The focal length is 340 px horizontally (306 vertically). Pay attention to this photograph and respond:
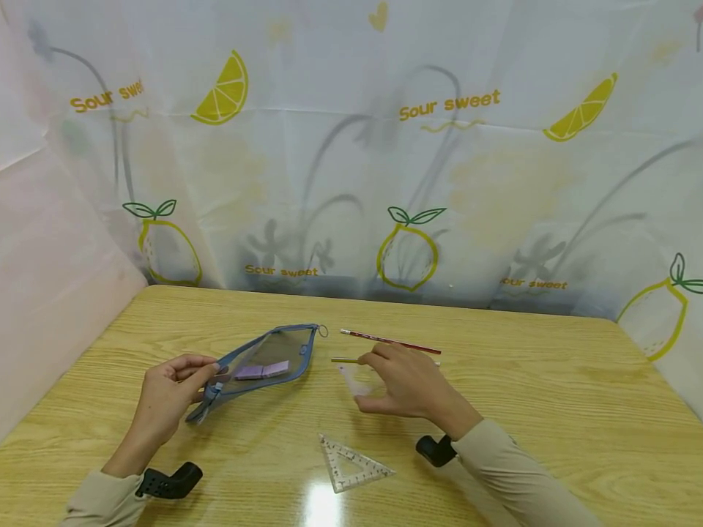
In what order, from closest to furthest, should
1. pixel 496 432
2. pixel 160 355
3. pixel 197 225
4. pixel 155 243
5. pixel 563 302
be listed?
pixel 496 432
pixel 160 355
pixel 197 225
pixel 155 243
pixel 563 302

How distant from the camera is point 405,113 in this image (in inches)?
22.61

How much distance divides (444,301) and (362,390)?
1.426 ft

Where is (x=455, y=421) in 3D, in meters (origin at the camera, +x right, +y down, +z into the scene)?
(0.115, 0.196, 0.386)

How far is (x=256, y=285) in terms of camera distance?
0.821 m

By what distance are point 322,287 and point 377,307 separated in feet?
0.576

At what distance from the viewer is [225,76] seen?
0.517 meters

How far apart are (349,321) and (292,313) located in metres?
0.112

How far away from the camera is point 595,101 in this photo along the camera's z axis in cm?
54.4

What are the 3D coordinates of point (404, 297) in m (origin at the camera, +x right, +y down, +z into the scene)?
(0.128, 0.092, 0.840)

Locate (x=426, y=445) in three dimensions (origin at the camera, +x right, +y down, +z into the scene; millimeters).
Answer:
(92, 247, 421)

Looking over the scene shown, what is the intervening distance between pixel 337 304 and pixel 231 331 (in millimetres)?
210

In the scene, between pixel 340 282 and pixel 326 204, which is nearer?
pixel 326 204

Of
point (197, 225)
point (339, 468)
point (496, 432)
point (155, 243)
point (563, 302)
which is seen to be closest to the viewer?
point (496, 432)

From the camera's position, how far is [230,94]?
0.539 meters

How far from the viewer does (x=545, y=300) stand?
0.821 meters

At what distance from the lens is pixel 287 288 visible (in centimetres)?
82.4

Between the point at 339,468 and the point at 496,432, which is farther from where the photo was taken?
the point at 339,468

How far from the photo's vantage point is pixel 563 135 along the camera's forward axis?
56.9 cm

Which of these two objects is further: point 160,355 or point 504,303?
point 504,303

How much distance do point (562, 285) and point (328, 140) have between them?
621mm

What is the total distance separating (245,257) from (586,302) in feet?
2.553

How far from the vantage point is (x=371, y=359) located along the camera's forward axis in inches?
18.08
